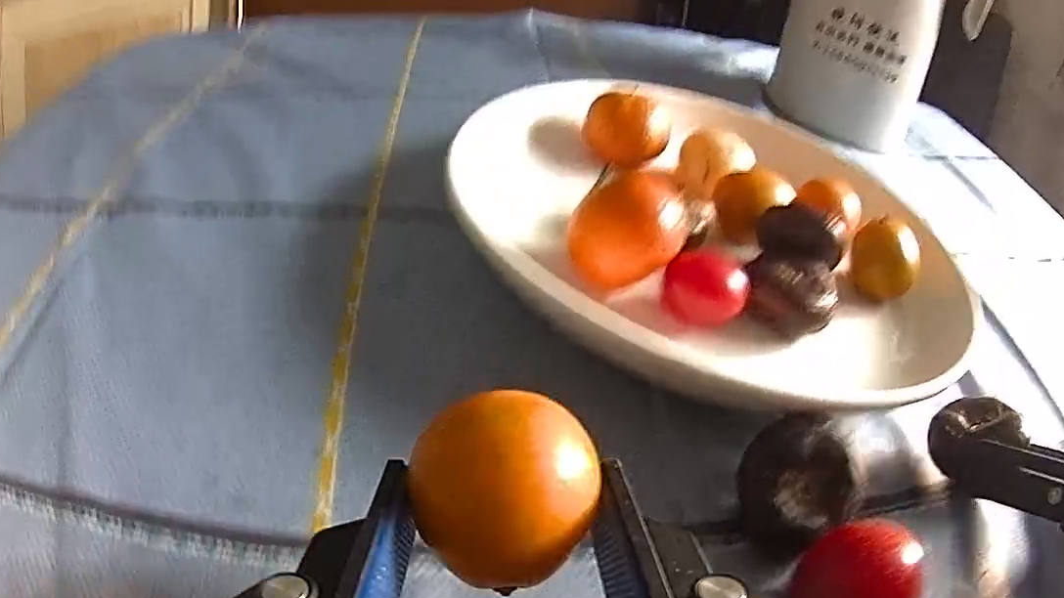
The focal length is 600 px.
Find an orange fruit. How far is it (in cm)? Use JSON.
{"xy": [506, 485], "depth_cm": 9.8}
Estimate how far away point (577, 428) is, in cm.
11.1
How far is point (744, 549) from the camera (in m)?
0.161
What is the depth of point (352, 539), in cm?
9.3
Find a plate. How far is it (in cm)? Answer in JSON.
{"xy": [882, 363], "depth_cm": 21.2}
